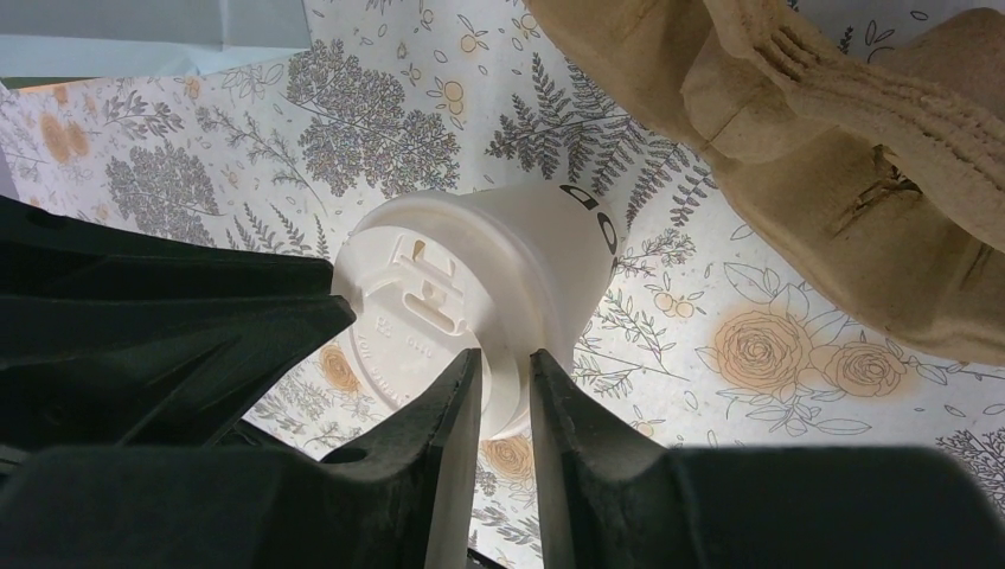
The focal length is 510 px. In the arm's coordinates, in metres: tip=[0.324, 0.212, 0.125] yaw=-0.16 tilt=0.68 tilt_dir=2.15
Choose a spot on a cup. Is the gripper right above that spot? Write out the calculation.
Cup: pixel (475, 269)
Going straight down, the gripper lands at: (505, 352)
Gap right in the picture ≈ -0.007 m
Gap up in the picture ≈ 0.025 m
Picture right, in the arm's axes = (cos(yaw), sin(yaw)) = (cos(-0.16), sin(-0.16)) = (0.987, -0.159)
Picture up, in the arm's axes = (-sin(yaw), cos(yaw)) = (0.159, 0.987)
Move = gap right × picture right + gap up × picture up = -0.007 × (0.987, -0.159) + 0.025 × (0.159, 0.987) = (-0.003, 0.026) m
Target = tip + move = (0.324, 0.212) + (-0.003, 0.026) = (0.321, 0.238) m
Length of the move = √((-0.003)² + 0.026²) = 0.026 m
Lined up (within 0.02 m)? 0.026 ≥ 0.02, so no
